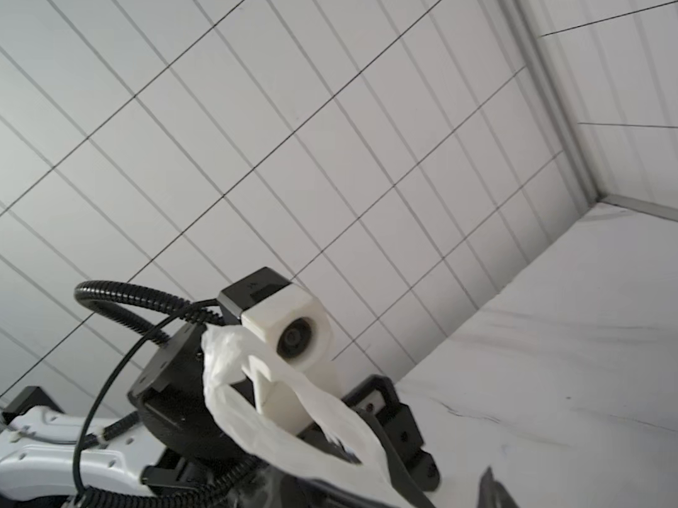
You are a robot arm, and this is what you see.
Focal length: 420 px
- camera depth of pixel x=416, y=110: 691 millimetres
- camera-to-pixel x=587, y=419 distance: 485 millimetres
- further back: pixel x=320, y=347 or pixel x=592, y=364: pixel x=592, y=364
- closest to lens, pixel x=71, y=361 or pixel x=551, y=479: pixel x=551, y=479
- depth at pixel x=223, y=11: 602 millimetres
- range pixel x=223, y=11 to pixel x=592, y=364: 669 millimetres
